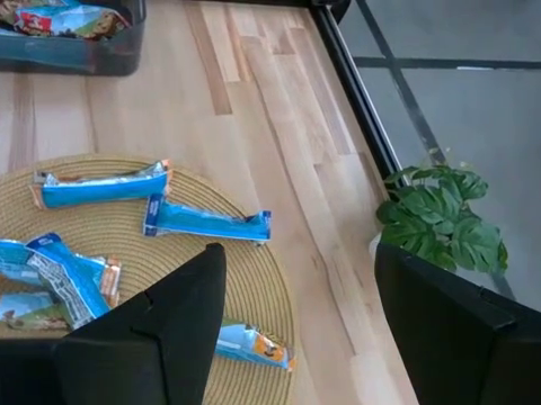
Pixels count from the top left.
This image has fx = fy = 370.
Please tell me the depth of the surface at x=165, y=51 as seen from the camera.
roughly 18.6 inches
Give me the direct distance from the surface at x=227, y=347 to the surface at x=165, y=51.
roughly 14.5 inches
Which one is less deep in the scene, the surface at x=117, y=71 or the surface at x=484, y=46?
the surface at x=117, y=71
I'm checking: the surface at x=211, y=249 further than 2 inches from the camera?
yes
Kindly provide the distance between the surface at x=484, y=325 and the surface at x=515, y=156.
roughly 91.9 inches
